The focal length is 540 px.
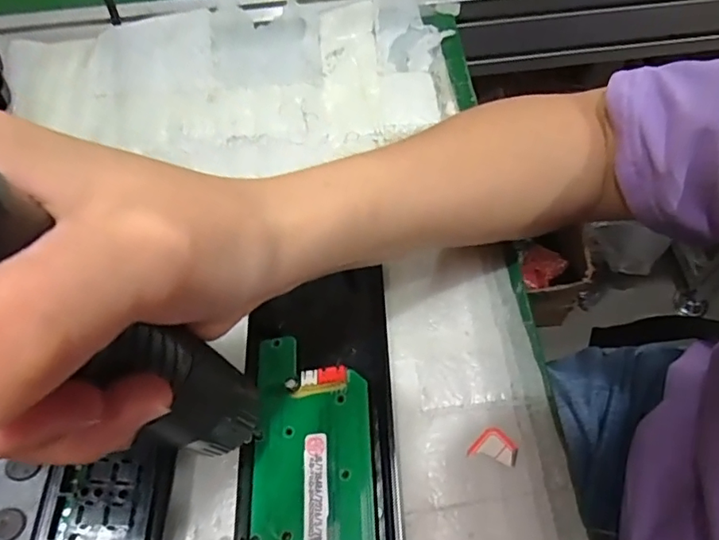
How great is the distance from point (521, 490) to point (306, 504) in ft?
0.32

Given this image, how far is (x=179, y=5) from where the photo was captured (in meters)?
0.45

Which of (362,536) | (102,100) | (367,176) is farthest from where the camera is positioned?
(102,100)

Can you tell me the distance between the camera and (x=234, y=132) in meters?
0.37

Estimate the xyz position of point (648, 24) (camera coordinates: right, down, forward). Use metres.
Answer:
(0.258, -0.219, 0.451)

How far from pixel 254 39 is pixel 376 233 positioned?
0.891 ft

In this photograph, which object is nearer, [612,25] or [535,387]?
[535,387]

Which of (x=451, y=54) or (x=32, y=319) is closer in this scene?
(x=32, y=319)

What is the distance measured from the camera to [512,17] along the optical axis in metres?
0.44

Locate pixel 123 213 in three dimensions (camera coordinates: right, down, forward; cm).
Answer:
(-4.7, -1.2, 11.5)

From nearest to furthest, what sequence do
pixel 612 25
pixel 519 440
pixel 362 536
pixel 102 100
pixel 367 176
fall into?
pixel 367 176 < pixel 362 536 < pixel 519 440 < pixel 102 100 < pixel 612 25

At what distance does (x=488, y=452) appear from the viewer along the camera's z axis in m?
0.25

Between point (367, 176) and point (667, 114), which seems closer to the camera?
point (367, 176)

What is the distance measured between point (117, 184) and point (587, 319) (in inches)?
44.70

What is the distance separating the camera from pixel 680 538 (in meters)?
0.31

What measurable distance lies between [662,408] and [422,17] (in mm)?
341

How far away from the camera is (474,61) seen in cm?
48.1

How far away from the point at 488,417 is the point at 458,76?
0.24m

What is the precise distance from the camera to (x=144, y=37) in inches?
15.76

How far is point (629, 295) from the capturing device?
111.5 cm

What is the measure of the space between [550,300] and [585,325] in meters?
0.20

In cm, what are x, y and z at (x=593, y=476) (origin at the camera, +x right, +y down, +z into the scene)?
(17.5, 15.4, 38.8)

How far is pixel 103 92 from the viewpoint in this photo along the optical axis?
0.38 meters
